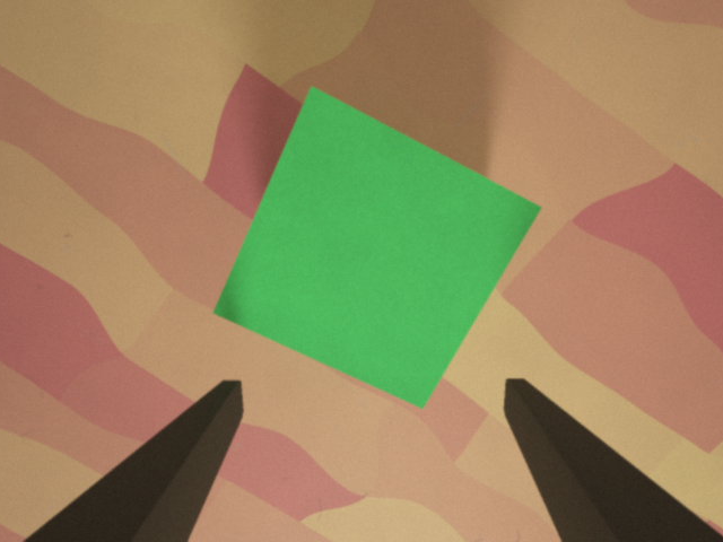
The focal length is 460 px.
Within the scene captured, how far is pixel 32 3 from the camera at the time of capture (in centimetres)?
14.2

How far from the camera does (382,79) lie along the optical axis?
14.3 centimetres

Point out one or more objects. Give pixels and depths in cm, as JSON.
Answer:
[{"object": "block", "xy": [372, 251], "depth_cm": 10.1}]

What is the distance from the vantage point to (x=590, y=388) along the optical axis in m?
0.17

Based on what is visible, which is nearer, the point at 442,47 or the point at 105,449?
the point at 442,47

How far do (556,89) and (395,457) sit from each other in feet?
0.46

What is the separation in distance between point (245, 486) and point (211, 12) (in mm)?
166

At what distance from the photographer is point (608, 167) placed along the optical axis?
14.6 centimetres

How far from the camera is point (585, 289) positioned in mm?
156

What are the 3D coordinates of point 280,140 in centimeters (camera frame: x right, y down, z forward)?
(-2.5, -4.2, 14.9)

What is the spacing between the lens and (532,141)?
145 mm

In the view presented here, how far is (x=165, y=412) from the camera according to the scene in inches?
6.91

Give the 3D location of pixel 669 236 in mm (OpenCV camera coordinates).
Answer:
(103, -12, 151)

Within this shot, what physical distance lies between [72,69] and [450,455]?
0.599ft

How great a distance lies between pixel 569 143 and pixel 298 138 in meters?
0.09

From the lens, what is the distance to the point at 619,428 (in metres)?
0.17
